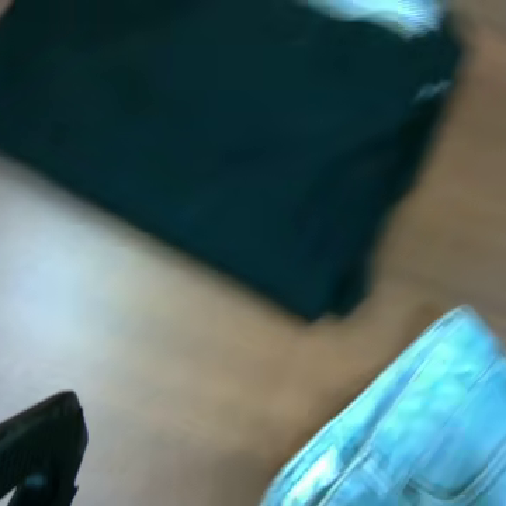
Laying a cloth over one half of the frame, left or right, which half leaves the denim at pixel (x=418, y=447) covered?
right
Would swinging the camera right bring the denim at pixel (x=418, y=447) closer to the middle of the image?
yes
